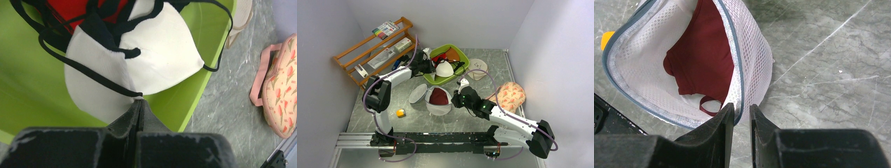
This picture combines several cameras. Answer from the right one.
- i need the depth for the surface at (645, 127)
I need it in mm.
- ~327 mm
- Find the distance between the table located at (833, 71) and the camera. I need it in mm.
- ~238 mm
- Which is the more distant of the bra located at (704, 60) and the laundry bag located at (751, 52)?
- the bra
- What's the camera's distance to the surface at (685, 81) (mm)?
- ~241 mm
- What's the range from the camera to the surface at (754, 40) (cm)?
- ~17.3 cm
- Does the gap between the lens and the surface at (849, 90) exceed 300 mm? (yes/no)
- no
